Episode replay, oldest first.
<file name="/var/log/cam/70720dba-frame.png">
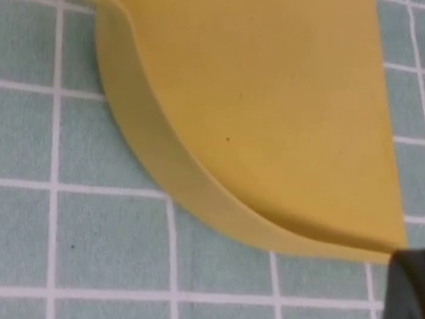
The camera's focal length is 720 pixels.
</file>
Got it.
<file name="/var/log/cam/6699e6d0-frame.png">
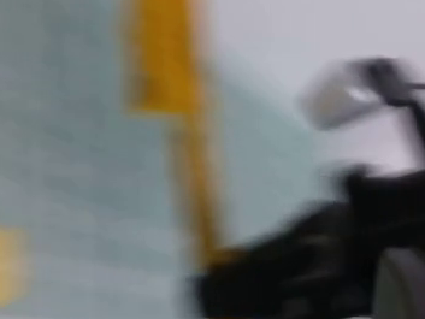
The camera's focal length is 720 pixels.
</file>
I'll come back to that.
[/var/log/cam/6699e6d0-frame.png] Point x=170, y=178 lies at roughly 77.1 centimetres from the camera.
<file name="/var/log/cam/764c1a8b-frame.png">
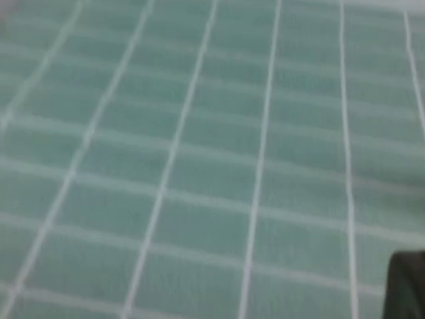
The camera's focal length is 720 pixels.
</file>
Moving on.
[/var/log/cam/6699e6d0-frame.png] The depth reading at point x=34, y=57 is 62.7 centimetres.
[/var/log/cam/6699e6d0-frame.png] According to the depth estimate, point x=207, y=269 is 36.2 centimetres from the camera.
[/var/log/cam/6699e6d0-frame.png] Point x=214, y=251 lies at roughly 36.3 centimetres from the camera.
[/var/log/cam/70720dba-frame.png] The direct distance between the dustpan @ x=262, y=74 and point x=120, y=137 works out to 8.1 centimetres.
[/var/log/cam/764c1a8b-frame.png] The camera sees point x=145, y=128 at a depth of 45.6 centimetres.
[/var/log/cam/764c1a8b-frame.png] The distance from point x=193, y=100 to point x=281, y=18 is 15.3 centimetres.
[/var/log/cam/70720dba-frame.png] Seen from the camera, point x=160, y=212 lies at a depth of 31.7 centimetres.
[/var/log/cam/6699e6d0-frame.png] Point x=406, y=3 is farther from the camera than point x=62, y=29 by 14.0 centimetres.
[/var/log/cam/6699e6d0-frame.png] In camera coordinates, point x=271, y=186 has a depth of 82.4 centimetres.
